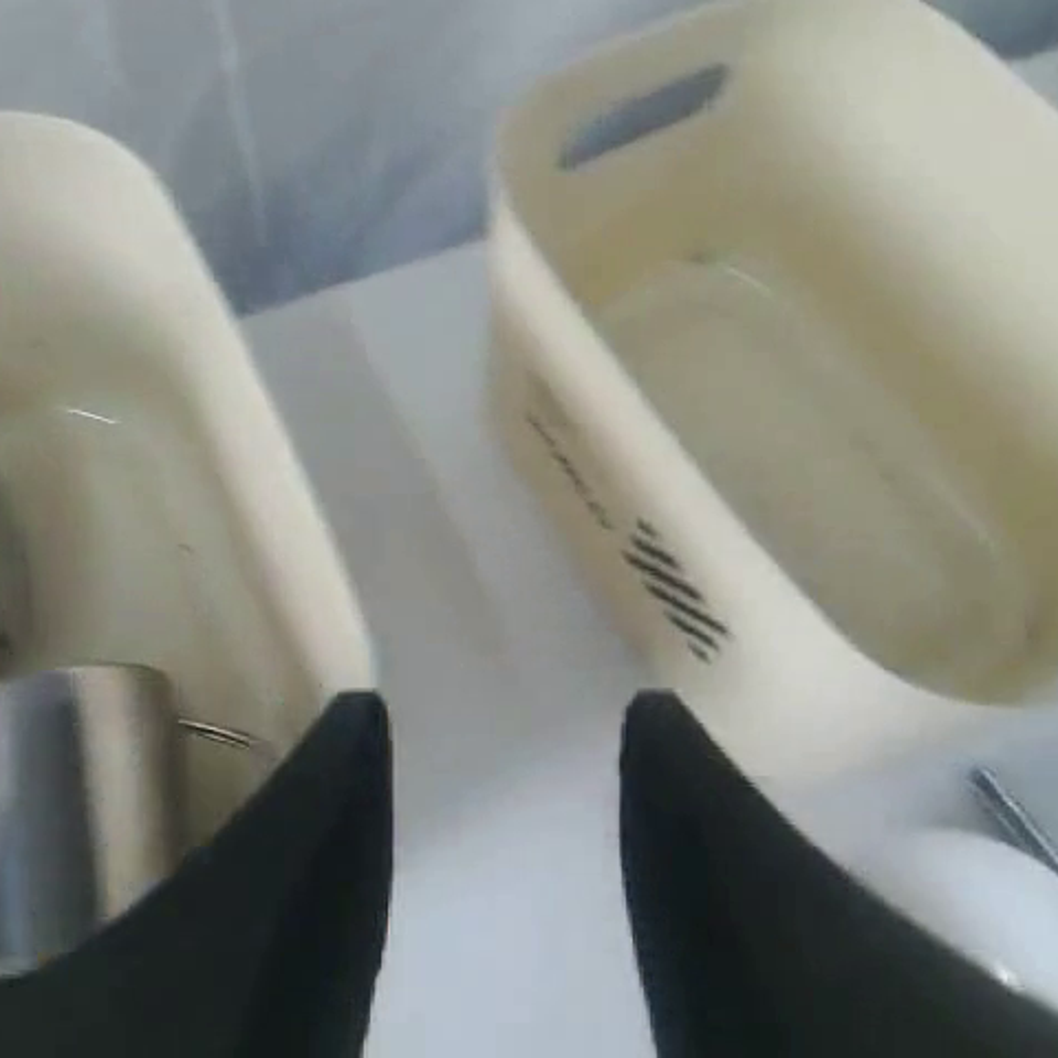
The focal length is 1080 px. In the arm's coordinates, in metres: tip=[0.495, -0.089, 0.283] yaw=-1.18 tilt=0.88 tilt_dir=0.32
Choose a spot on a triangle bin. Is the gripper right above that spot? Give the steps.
Triangle bin: at (829, 397)
Where the gripper would land: (427, 987)
Error right in the picture ≈ 0.170 m
Error up in the picture ≈ 0.236 m
Picture right, in the arm's axes = (cos(yaw), sin(yaw)) = (cos(-1.18), sin(-1.18)) = (0.381, -0.925)
Picture up, in the arm's axes = (-sin(yaw), cos(yaw)) = (0.925, 0.381)
Move = error right × picture right + error up × picture up = 0.170 × (0.381, -0.925) + 0.236 × (0.925, 0.381) = (0.283, -0.067) m
Target = tip + move = (0.495, -0.089) + (0.283, -0.067) = (0.778, -0.156) m
Length of the move = √(0.283² + (-0.067)²) = 0.291 m
Lined up (within 0.02 m)? 0.291 ≥ 0.02, so no
